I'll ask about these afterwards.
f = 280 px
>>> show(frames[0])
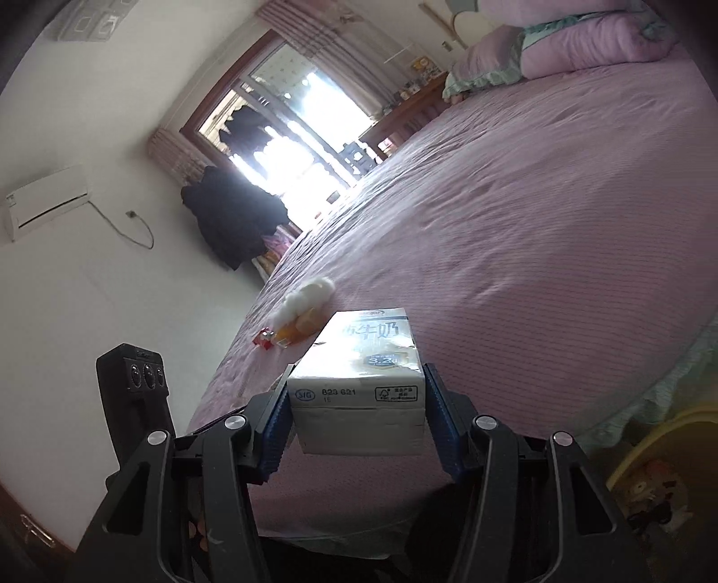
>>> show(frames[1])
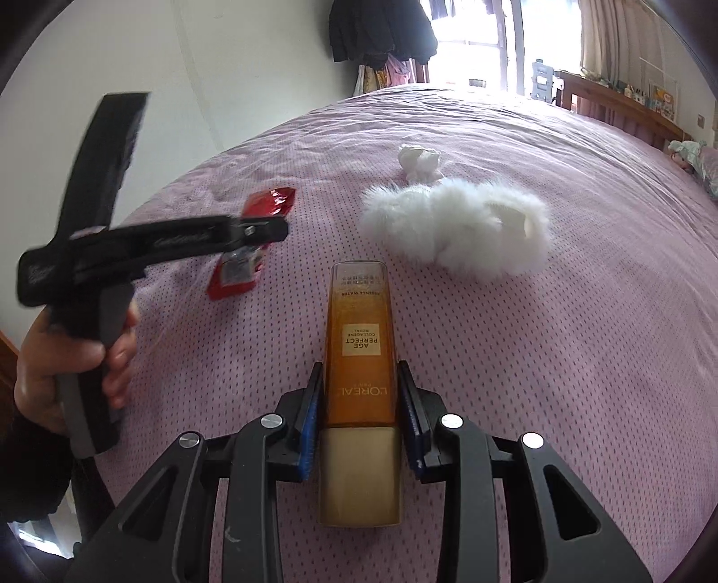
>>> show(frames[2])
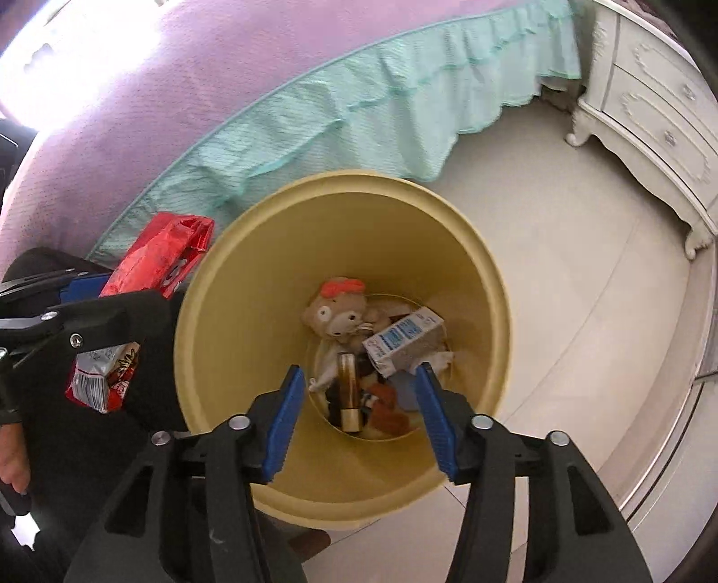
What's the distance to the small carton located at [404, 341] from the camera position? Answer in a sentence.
In camera coordinates, the small carton located at [404, 341] has a depth of 38 cm.
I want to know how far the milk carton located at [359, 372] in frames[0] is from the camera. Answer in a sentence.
The distance from the camera to the milk carton located at [359, 372] in frames[0] is 10 cm.
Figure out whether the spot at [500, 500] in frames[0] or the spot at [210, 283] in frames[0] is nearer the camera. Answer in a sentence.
Looking at the spot at [210, 283] in frames[0] and the spot at [500, 500] in frames[0], the camera sits closer to the spot at [500, 500] in frames[0].
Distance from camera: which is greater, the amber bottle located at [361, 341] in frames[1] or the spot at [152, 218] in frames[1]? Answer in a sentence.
Between the amber bottle located at [361, 341] in frames[1] and the spot at [152, 218] in frames[1], the more distant from the lens is the spot at [152, 218] in frames[1].
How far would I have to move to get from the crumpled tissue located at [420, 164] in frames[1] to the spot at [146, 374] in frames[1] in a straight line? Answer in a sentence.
The Euclidean distance from the crumpled tissue located at [420, 164] in frames[1] to the spot at [146, 374] in frames[1] measures 27 cm.
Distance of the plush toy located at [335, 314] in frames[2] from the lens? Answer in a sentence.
The distance between the lens and the plush toy located at [335, 314] in frames[2] is 39 cm.
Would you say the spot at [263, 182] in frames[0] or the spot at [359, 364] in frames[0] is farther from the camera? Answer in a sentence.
Comparing how far the spot at [263, 182] in frames[0] and the spot at [359, 364] in frames[0] are from the camera, the farther is the spot at [263, 182] in frames[0].
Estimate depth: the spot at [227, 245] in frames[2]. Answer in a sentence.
Relative to the camera, the spot at [227, 245] in frames[2] sits at a depth of 26 cm.
